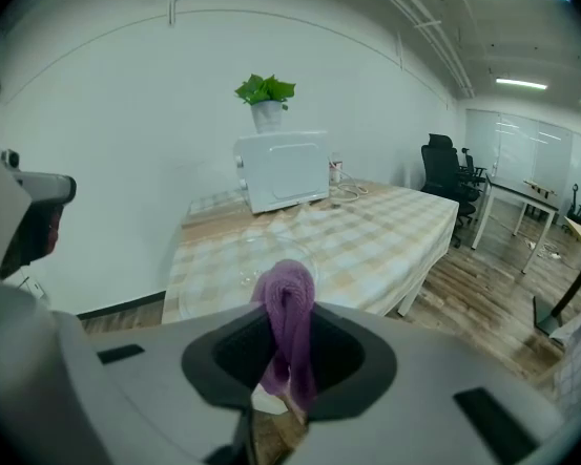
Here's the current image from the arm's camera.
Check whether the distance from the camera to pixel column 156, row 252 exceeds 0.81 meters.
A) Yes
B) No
A)
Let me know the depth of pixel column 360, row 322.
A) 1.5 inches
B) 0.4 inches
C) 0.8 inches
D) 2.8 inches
D)
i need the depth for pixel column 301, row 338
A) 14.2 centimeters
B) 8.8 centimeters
B)
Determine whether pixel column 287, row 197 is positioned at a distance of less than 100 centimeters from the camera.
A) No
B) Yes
B)
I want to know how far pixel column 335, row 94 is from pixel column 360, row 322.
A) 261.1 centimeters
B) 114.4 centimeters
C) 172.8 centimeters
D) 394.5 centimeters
C)
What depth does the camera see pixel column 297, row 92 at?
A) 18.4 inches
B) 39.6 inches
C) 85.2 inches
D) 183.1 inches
B)
